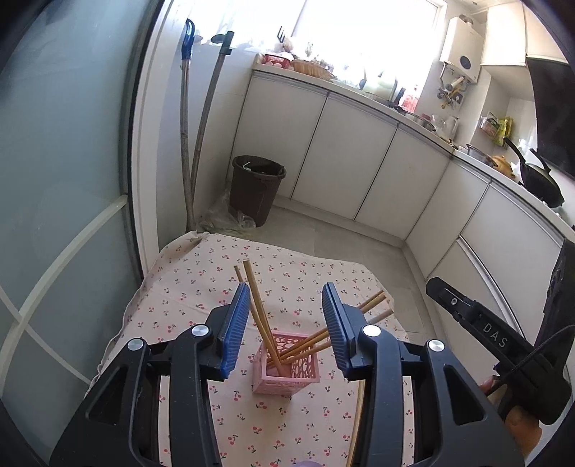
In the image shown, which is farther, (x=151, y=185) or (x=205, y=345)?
(x=151, y=185)

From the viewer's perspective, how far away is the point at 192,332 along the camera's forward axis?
7.5cm

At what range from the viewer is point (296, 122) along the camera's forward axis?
102.8cm

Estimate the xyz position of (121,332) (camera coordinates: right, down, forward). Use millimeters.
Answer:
(-292, 172, 279)

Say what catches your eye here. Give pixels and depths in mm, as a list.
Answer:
- bench (201, 287): 425 mm

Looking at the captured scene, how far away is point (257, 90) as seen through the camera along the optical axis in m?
0.950

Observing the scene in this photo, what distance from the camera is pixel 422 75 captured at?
1.150 meters

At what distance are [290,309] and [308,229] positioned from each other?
2.732ft

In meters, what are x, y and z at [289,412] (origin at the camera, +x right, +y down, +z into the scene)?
(0.002, 0.285, 0.269)

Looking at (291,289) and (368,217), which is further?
(368,217)

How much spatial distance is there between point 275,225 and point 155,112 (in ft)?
3.089

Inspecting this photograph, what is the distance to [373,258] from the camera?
1.213 m

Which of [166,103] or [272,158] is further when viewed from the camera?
[272,158]

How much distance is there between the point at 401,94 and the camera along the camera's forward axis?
1.213 metres

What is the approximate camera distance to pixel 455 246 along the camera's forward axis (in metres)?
0.857

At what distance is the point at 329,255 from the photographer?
110.6cm

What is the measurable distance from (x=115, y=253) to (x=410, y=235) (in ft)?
4.849

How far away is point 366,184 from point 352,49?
1132 millimetres
